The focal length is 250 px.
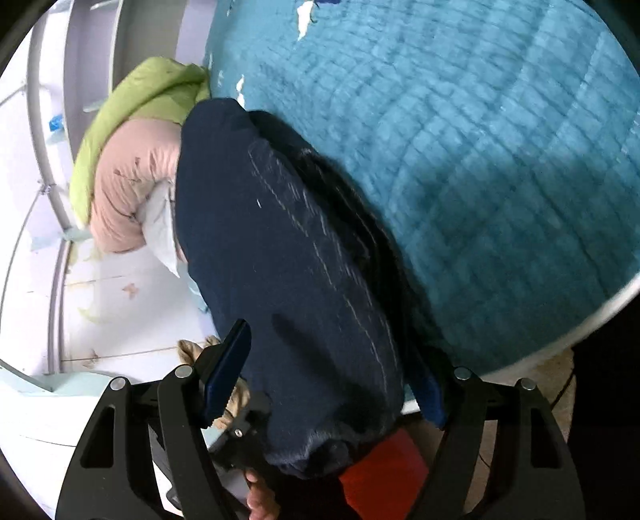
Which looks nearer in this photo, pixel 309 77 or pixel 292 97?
pixel 309 77

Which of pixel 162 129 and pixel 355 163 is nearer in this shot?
pixel 355 163

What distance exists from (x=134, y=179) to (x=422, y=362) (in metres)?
0.686

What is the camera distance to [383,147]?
0.104 metres

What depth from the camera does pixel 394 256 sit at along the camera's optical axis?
0.367ft

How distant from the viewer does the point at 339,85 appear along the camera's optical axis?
11.6cm

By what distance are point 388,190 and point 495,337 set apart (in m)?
0.079

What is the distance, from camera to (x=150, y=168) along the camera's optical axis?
0.462 m

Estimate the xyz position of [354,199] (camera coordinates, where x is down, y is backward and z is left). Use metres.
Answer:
(-0.032, -0.123, -0.018)

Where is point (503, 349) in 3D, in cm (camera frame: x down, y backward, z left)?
(3.4, -7.1, -7.1)

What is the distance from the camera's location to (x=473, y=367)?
0.084 meters

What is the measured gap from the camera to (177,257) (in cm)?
70.6

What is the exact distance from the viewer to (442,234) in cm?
8.9

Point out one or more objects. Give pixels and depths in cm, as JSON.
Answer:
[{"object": "pink jacket", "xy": [132, 192], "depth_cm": 50.5}]

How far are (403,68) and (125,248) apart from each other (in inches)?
37.57

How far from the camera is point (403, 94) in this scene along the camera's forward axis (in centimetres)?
8.5

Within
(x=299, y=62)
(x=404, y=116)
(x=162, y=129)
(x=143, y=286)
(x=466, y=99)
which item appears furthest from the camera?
(x=143, y=286)

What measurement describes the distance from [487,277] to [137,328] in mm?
1173
